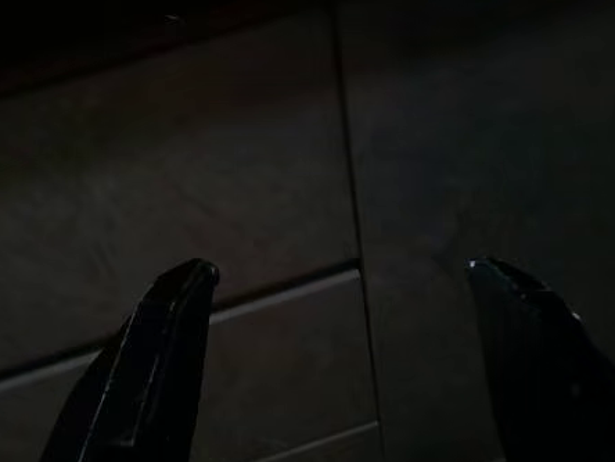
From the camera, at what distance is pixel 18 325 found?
0.33 m

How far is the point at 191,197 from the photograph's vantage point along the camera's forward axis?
11.75 inches

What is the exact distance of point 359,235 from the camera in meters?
0.36

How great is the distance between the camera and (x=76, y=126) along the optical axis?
0.817ft

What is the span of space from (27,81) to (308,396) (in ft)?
1.13

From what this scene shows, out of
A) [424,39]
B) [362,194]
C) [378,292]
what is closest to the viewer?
[424,39]

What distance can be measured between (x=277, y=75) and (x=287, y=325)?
0.664 ft

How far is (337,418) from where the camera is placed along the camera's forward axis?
517mm

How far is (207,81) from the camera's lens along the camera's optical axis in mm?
253

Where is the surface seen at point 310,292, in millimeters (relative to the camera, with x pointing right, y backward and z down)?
(2, -387, 41)

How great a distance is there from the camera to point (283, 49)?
0.25 metres

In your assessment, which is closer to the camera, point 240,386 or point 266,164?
point 266,164

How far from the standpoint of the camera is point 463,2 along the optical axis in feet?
0.86

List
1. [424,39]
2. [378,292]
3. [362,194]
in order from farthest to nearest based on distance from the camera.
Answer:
[378,292]
[362,194]
[424,39]

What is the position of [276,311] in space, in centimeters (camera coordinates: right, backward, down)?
(-2.2, -39.2, 5.5)

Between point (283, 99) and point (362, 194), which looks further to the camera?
point (362, 194)

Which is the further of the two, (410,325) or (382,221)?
(410,325)

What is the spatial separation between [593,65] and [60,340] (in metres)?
0.35

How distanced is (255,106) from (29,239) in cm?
13.3

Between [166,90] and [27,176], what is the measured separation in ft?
0.25

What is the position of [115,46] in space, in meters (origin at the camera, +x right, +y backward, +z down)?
(-0.079, -0.229, -0.076)

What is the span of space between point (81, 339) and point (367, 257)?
0.19m

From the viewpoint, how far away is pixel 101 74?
0.24 meters
